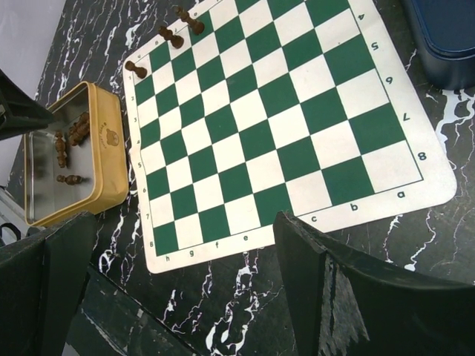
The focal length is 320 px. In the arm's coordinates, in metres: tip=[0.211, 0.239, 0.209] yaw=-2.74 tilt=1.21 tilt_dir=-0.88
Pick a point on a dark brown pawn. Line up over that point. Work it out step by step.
Dark brown pawn: at (165, 33)
Going straight down, the gripper lands at: (314, 238)
Error right in the picture ≈ -0.156 m
Error up in the picture ≈ 0.270 m
Picture right, in the arm's axes = (cos(yaw), sin(yaw)) = (cos(-2.74), sin(-2.74)) = (-0.920, -0.391)
Picture up, in the arm's axes = (-sin(yaw), cos(yaw)) = (0.391, -0.920)
Move = error right × picture right + error up × picture up = -0.156 × (-0.920, -0.391) + 0.270 × (0.391, -0.920) = (0.249, -0.187) m
New position = tip + move = (0.211, 0.239) + (0.249, -0.187) = (0.460, 0.052) m
Length of the move = √(0.249² + (-0.187)²) = 0.311 m
Lined up before moving (within 0.02 m)? 0.311 ≥ 0.02, so no
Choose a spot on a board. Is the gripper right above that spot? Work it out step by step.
Board: at (280, 125)
Going straight down, the gripper lands at: (314, 238)
Error right in the picture ≈ -0.023 m
Error up in the picture ≈ 0.118 m
Picture right, in the arm's axes = (cos(yaw), sin(yaw)) = (cos(-2.74), sin(-2.74)) = (-0.920, -0.391)
Picture up, in the arm's axes = (-sin(yaw), cos(yaw)) = (0.391, -0.920)
Move = error right × picture right + error up × picture up = -0.023 × (-0.920, -0.391) + 0.118 × (0.391, -0.920) = (0.067, -0.100) m
New position = tip + move = (0.211, 0.239) + (0.067, -0.100) = (0.278, 0.139) m
Length of the move = √(0.067² + (-0.100)²) = 0.120 m
Lined up (within 0.02 m)? 0.120 ≥ 0.02, so no
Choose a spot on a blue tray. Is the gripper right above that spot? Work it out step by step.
Blue tray: at (464, 40)
Going straight down, the gripper lands at: (314, 238)
Error right in the picture ≈ 0.135 m
Error up in the picture ≈ 0.151 m
Picture right, in the arm's axes = (cos(yaw), sin(yaw)) = (cos(-2.74), sin(-2.74)) = (-0.920, -0.391)
Picture up, in the arm's axes = (-sin(yaw), cos(yaw)) = (0.391, -0.920)
Move = error right × picture right + error up × picture up = 0.135 × (-0.920, -0.391) + 0.151 × (0.391, -0.920) = (-0.065, -0.192) m
New position = tip + move = (0.211, 0.239) + (-0.065, -0.192) = (0.146, 0.047) m
Length of the move = √((-0.065)² + (-0.192)²) = 0.203 m
Lined up (within 0.02 m)? 0.203 ≥ 0.02, so no
